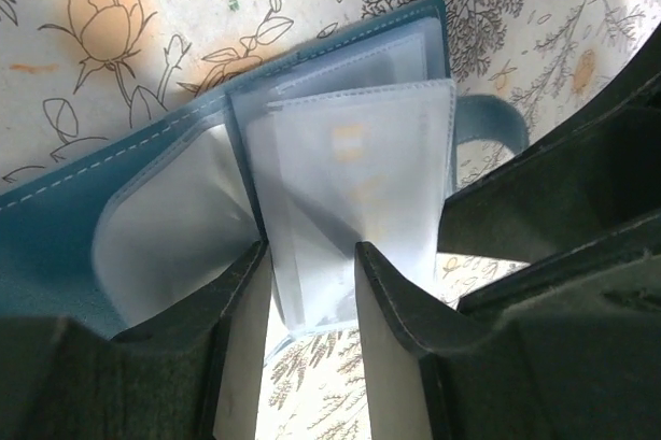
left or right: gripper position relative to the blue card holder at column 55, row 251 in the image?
Right

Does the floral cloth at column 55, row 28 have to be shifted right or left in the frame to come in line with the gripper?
Right

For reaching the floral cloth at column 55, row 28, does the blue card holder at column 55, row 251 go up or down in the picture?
Up

